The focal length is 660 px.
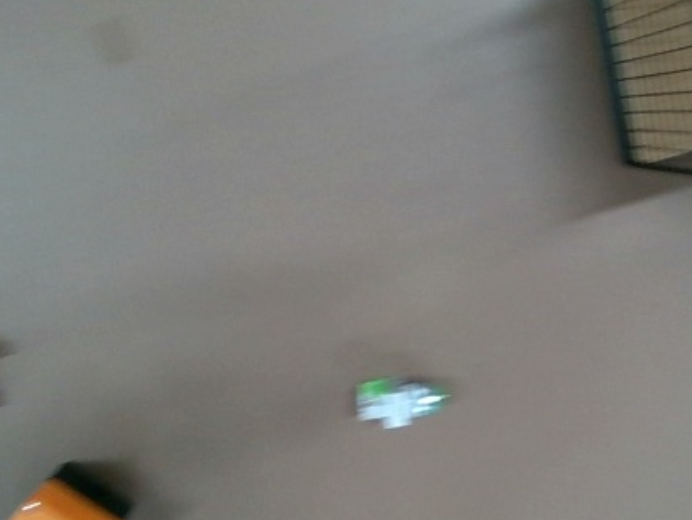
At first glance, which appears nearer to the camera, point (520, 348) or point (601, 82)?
point (601, 82)

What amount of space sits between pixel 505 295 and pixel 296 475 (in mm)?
242

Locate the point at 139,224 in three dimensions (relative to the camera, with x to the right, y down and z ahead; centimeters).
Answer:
(-15.8, -2.6, 53.4)

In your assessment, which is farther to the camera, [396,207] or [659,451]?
[659,451]

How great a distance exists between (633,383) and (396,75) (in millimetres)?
333

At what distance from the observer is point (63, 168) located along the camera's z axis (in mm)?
526

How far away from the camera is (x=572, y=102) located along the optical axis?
0.51m

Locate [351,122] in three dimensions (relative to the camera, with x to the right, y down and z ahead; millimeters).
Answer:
(5, -104, 514)

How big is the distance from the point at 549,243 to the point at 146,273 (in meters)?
0.33

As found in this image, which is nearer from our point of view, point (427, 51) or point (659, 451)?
point (427, 51)

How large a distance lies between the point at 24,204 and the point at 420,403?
1.127 ft

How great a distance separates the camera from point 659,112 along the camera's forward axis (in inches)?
19.17

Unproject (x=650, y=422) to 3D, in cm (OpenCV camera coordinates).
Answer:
(27.7, 14.7, 56.0)

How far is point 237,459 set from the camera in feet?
1.89

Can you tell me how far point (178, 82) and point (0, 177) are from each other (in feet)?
0.50

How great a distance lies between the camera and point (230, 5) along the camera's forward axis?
499 millimetres

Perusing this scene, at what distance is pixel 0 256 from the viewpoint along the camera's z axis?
21.35 inches

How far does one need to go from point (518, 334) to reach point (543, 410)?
0.08 m

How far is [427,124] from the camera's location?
51.2cm

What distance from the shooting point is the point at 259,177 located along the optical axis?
1.717ft

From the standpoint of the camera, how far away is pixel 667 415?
21.99 inches
